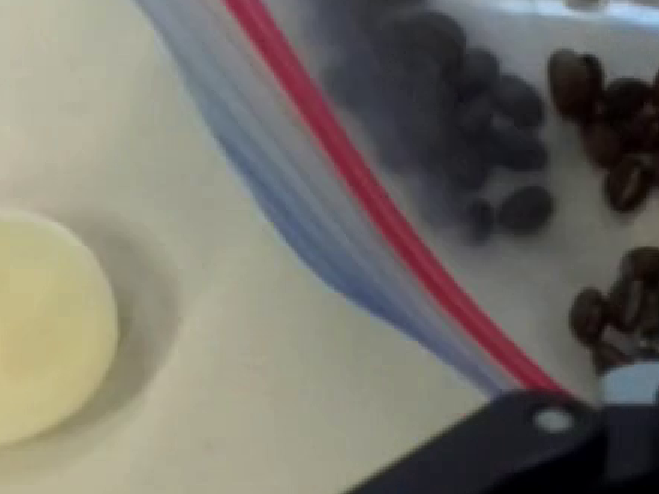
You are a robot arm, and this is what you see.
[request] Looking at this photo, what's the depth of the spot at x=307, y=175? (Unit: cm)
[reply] About 19.5cm
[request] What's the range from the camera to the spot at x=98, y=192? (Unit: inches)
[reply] About 7.8in
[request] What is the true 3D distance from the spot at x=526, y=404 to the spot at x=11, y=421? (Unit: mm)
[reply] About 100mm
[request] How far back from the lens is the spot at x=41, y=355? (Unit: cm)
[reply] About 18.8cm
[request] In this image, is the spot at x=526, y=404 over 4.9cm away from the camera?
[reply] Yes
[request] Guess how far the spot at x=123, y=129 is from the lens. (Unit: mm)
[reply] About 198mm
